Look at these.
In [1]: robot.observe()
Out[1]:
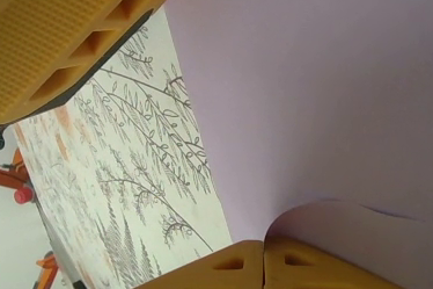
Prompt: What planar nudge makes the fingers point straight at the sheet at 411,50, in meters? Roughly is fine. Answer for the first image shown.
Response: 0.02 right; 0.05 up

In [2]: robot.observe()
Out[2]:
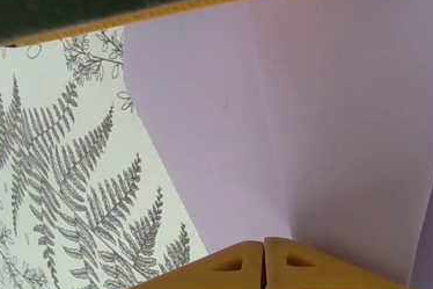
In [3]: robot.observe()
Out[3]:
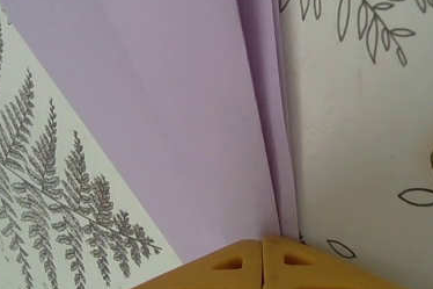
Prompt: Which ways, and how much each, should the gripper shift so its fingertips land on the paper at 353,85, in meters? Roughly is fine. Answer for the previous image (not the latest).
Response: 0.02 right; 0.03 up; 0.01 forward

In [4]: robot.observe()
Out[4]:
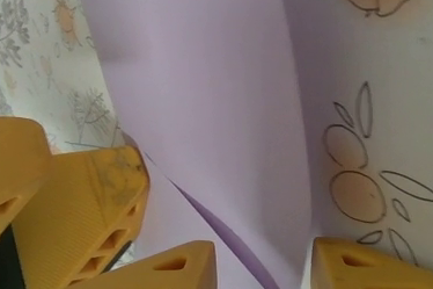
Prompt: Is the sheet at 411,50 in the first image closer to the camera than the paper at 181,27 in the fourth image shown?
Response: yes

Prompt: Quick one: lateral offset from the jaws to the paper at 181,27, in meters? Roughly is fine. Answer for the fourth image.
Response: 0.02 left

